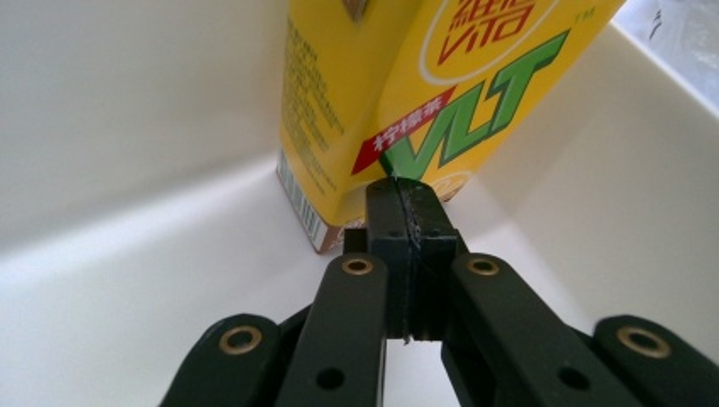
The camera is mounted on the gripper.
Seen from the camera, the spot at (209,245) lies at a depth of 13.1 cm.
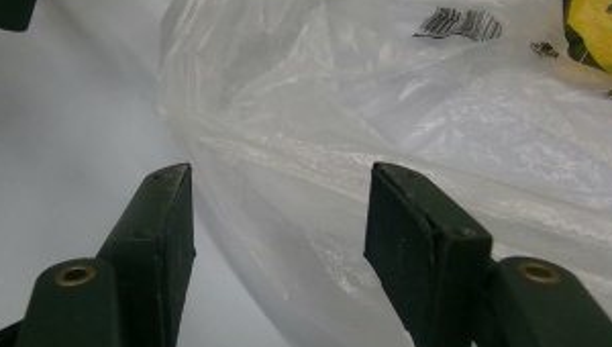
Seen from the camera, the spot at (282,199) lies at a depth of 17.2 cm.
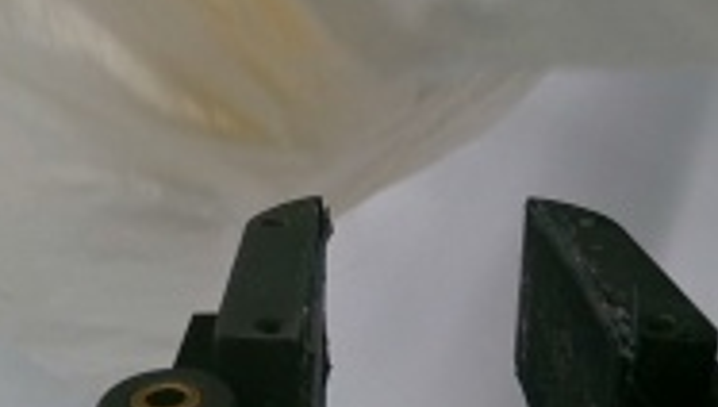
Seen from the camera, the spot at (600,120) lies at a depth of 47.3 cm.
